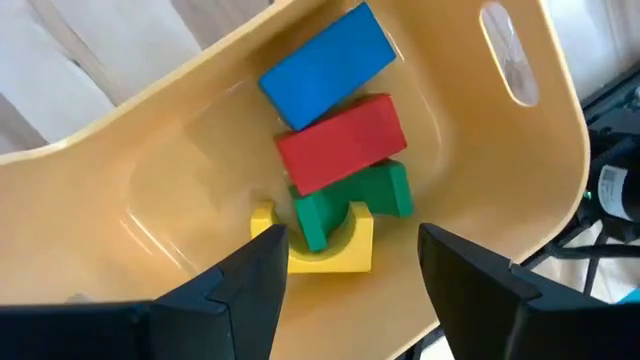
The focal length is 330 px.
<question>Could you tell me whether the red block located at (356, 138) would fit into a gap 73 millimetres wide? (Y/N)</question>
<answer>Y.</answer>
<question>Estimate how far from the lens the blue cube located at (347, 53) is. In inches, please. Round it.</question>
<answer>5 inches.</answer>
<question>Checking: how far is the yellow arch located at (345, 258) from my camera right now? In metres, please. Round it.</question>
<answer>0.17 metres.</answer>
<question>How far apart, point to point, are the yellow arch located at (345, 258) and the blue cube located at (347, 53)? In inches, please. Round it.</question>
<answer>4 inches.</answer>
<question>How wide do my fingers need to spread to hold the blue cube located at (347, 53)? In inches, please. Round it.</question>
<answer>1 inch.</answer>
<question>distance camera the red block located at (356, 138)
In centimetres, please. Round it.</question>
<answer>16 centimetres.</answer>
